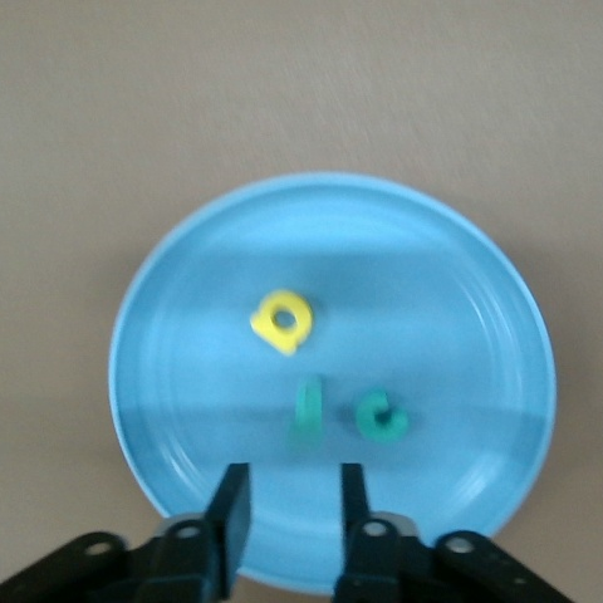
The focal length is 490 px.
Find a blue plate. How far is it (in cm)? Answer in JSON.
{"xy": [427, 319], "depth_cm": 22.1}
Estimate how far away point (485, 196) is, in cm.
21.4
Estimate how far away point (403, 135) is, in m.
0.21
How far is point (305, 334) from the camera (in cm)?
22.4
